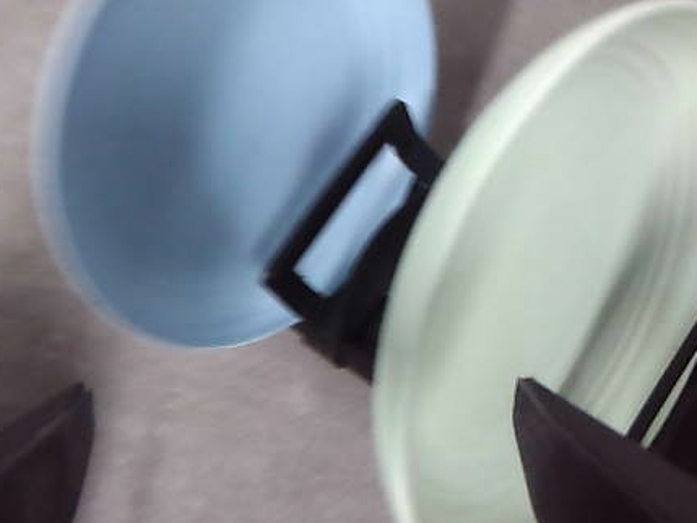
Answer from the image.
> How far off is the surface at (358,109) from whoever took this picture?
It's about 35.6 cm away.
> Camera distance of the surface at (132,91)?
About 27.2 cm from the camera.
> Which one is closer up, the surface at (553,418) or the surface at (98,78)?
The surface at (553,418) is closest.
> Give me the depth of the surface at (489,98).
40.9 cm.
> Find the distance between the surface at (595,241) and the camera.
About 27.9 cm.
